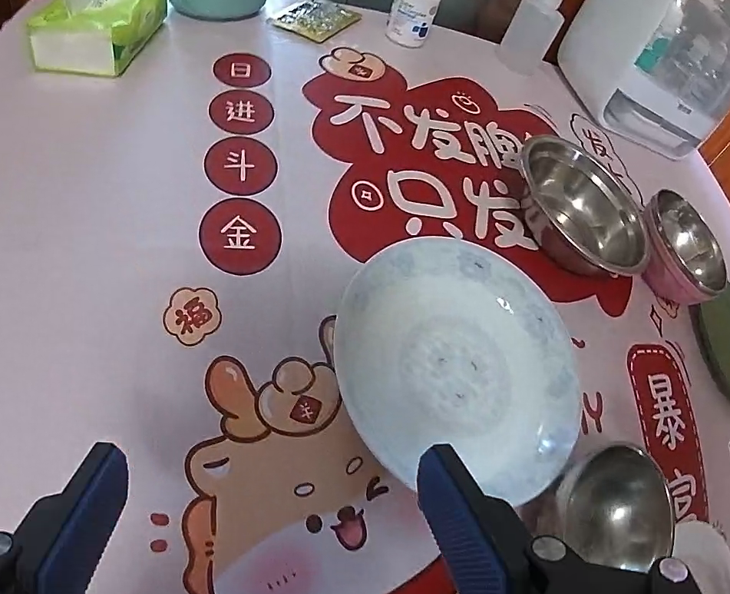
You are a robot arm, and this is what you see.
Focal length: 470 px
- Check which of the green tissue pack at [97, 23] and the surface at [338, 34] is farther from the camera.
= surface at [338, 34]
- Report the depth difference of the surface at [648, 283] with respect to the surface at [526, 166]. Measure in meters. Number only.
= 0.066
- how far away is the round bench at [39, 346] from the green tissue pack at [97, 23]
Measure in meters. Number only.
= 0.290
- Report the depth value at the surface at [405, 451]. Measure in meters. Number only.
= 0.259
